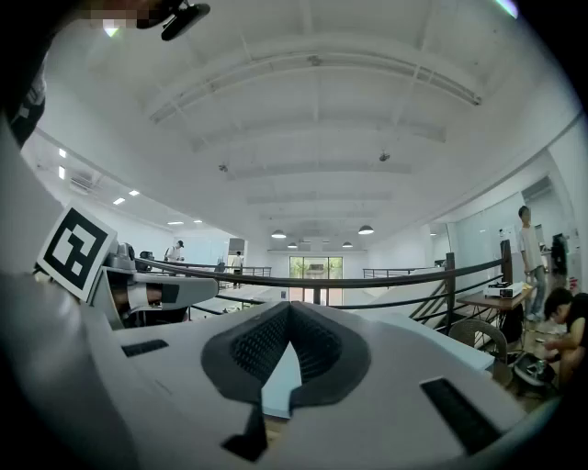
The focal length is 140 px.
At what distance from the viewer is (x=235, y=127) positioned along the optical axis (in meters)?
2.26

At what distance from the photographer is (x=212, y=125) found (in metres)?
2.11

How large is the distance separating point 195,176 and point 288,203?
126.14 inches

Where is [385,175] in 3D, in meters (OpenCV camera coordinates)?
(2.665, -1.673, 3.483)

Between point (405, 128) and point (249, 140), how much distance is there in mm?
3233

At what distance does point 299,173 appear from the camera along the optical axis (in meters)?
3.65

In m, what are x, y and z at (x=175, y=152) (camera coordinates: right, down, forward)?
(-2.695, -1.823, 2.327)

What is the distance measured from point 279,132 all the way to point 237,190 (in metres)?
2.76

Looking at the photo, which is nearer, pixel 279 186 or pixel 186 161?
pixel 186 161

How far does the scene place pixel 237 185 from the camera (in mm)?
4340

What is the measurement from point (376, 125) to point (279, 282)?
10.257 ft

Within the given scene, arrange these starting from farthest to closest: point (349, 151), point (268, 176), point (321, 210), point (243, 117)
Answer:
1. point (321, 210)
2. point (268, 176)
3. point (349, 151)
4. point (243, 117)

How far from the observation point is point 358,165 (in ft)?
10.96

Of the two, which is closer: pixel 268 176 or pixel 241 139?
pixel 241 139

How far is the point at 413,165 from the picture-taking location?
2889mm

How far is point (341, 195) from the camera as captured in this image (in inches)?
186.20

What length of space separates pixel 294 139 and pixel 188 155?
2.57m

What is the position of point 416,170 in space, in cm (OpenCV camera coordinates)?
(348.0, -178.4, 300.0)

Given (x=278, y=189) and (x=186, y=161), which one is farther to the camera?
(x=278, y=189)

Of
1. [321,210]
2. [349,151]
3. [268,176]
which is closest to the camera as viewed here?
[349,151]

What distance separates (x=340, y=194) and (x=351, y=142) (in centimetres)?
217.7

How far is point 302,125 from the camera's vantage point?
2282 mm

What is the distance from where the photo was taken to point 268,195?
492.0 centimetres
